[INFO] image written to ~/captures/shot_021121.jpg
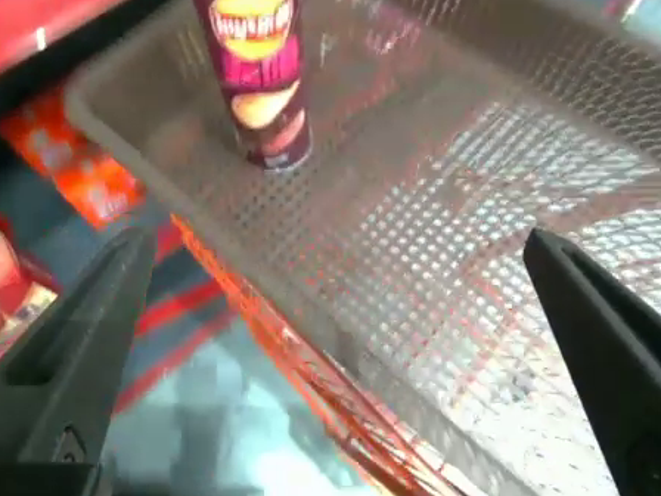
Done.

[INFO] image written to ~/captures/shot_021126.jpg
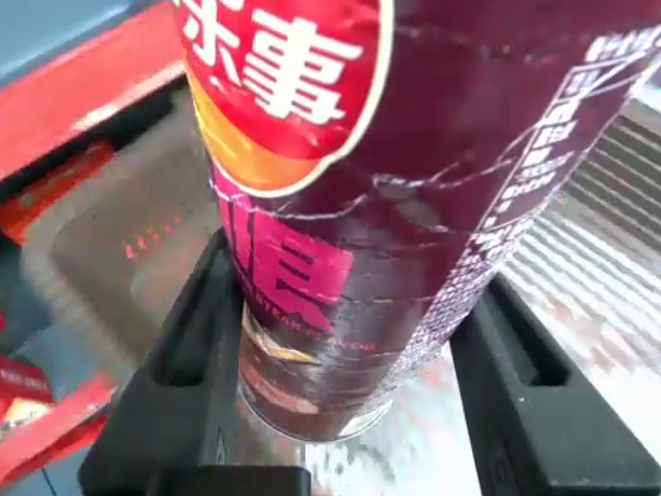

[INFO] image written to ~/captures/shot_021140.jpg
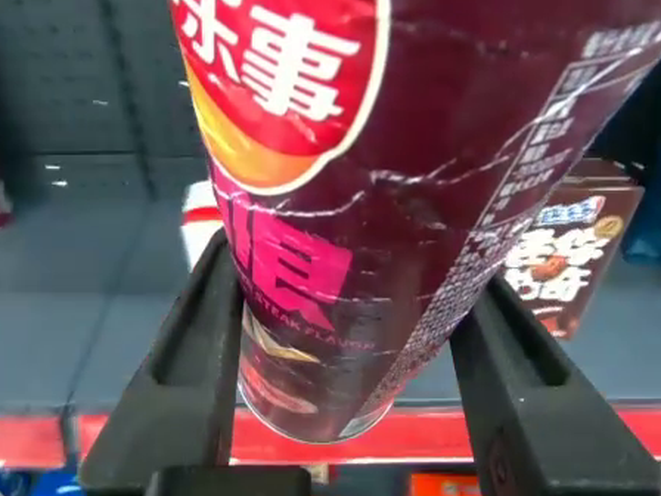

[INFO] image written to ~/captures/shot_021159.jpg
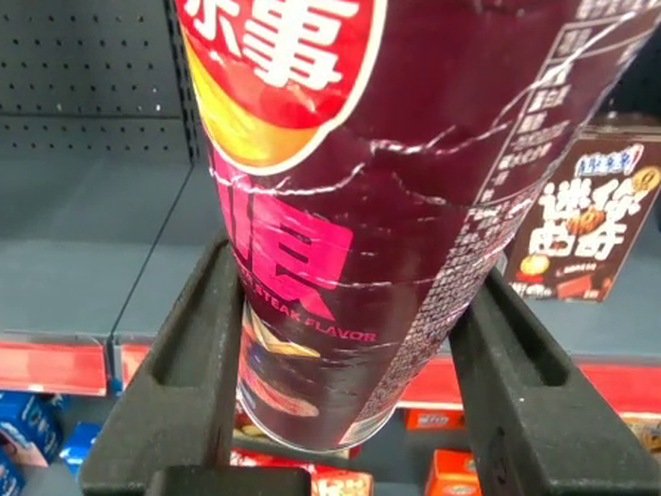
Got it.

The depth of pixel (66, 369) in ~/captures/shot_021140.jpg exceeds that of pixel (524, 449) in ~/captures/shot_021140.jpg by 305 millimetres.
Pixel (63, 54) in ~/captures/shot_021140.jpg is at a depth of 464 millimetres.
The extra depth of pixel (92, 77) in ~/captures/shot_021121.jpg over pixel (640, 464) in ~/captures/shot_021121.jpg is 263 millimetres.
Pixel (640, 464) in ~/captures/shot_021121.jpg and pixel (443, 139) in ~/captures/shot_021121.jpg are 392 millimetres apart.
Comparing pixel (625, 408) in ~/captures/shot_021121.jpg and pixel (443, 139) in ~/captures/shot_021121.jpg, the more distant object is pixel (443, 139) in ~/captures/shot_021121.jpg.
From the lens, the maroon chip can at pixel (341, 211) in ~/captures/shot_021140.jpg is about 64 millimetres away.
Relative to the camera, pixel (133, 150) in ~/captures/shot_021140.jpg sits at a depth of 542 millimetres.
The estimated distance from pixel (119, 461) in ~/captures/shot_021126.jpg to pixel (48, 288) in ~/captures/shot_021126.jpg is 244 millimetres.
